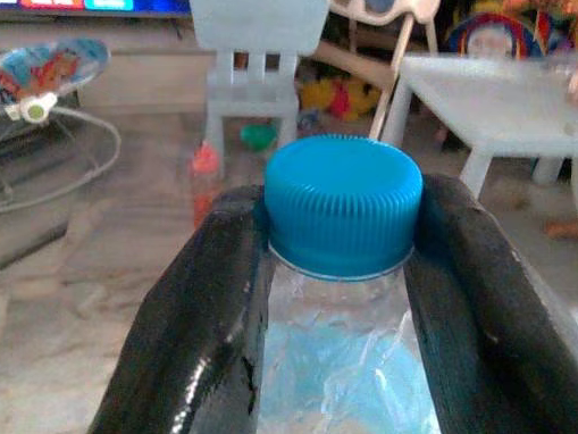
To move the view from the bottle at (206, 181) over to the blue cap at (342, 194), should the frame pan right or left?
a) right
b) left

a

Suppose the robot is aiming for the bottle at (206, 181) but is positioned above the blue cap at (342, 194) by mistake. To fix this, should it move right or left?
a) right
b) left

b

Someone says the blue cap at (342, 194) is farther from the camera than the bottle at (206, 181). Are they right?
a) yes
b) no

b

